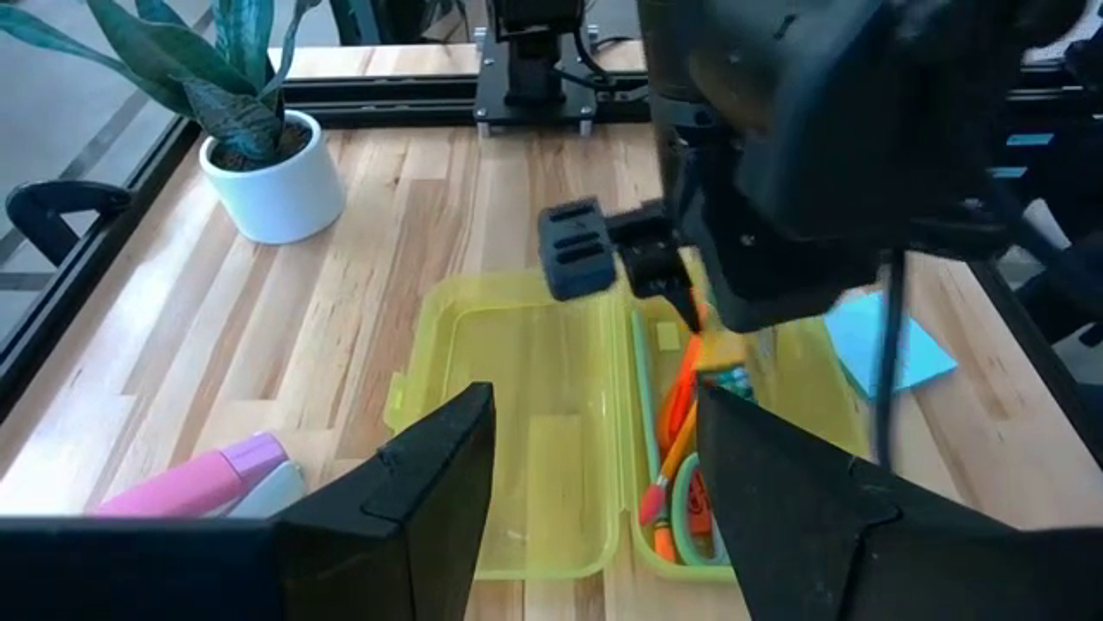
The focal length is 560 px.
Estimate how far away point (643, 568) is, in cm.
31.2
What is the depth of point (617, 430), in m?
0.366
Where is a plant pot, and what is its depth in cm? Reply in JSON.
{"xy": [285, 197], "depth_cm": 45.5}
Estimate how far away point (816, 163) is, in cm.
15.4
